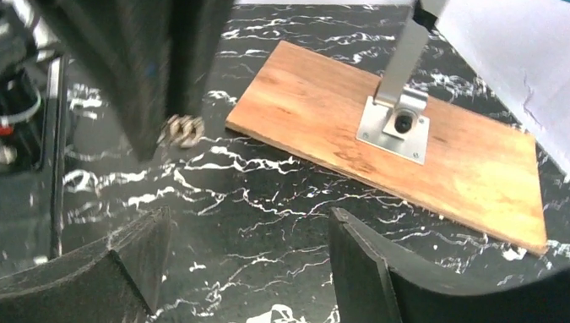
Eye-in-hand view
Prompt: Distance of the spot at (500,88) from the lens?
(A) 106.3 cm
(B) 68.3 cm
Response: (B) 68.3 cm

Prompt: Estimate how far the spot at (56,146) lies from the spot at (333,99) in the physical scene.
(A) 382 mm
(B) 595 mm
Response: (A) 382 mm

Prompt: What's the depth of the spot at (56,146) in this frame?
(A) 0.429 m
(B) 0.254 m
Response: (A) 0.429 m

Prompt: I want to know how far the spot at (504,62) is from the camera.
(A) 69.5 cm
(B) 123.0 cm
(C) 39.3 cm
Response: (A) 69.5 cm

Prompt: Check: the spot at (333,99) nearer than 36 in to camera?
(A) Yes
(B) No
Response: (A) Yes

